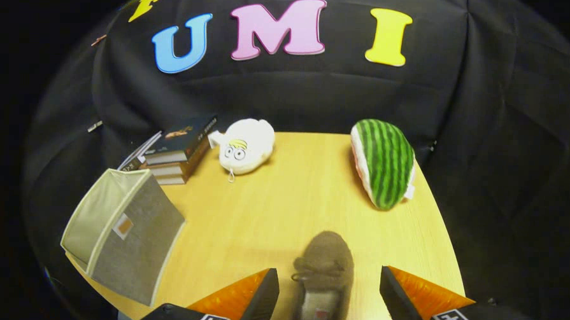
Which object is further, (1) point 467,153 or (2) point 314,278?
(1) point 467,153

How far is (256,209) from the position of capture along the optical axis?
0.457m

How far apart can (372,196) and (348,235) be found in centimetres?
11.1

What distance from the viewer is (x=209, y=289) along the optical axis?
29.0 centimetres

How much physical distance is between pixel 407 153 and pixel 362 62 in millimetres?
499

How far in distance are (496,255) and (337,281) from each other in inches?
26.78

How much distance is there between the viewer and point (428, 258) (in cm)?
27.1

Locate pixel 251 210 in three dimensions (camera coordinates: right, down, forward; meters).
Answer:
(-0.079, 0.128, 0.455)

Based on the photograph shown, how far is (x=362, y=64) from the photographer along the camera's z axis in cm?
67.8

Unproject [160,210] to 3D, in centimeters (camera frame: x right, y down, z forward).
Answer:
(-26.0, 10.2, 35.8)

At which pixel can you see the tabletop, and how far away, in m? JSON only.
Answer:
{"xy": [273, 219], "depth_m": 0.425}

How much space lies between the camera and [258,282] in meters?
0.112

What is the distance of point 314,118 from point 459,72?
69.4 cm

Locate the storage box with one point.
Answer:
(125,238)

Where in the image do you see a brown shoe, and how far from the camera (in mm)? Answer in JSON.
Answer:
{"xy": [323, 292], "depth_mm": 224}

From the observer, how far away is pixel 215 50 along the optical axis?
69.8cm

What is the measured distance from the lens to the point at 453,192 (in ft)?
2.254

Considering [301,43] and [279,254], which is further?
[301,43]

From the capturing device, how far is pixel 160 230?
35.0cm
